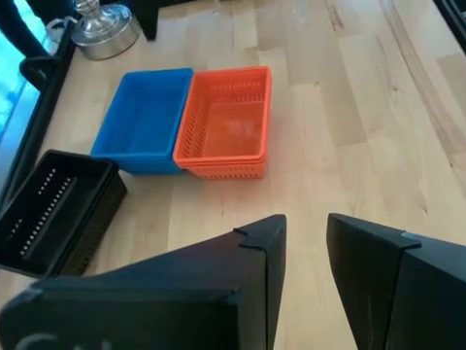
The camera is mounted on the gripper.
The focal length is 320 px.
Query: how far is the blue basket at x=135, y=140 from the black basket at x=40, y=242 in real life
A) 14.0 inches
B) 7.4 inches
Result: B
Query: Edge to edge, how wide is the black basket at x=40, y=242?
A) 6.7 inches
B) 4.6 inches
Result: B
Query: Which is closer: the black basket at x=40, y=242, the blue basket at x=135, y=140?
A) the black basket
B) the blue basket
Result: A
